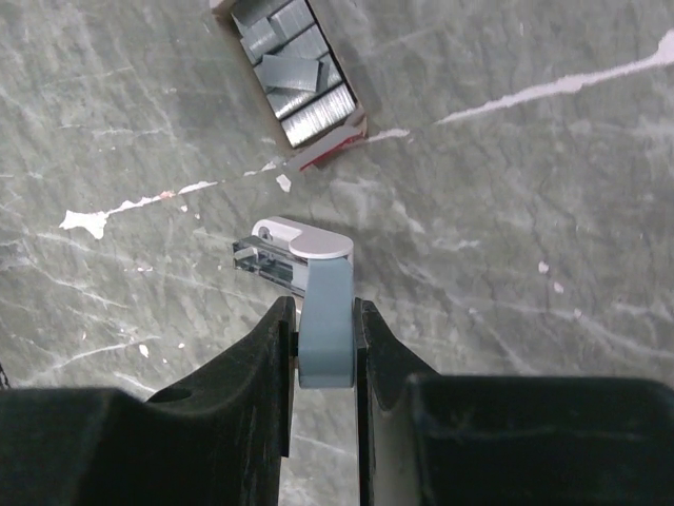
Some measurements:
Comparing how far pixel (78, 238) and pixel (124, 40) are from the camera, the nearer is pixel (124, 40).
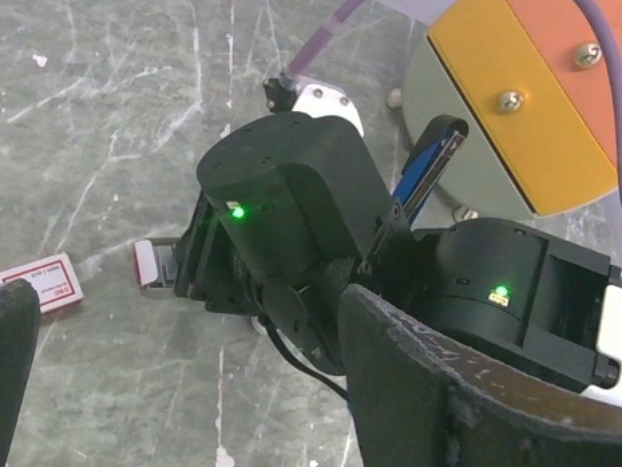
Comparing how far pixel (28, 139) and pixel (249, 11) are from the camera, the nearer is pixel (28, 139).
